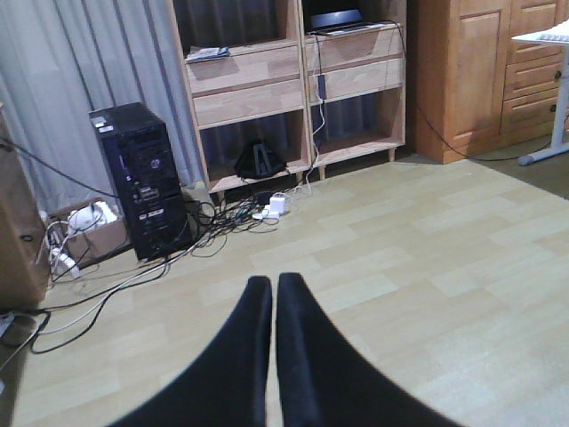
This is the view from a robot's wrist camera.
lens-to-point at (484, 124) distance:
8.2 ft
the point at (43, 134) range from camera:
7.4 ft
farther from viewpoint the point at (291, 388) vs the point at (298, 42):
the point at (298, 42)
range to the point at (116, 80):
7.5 ft
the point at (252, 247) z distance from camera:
6.4 ft
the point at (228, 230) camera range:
6.9 ft
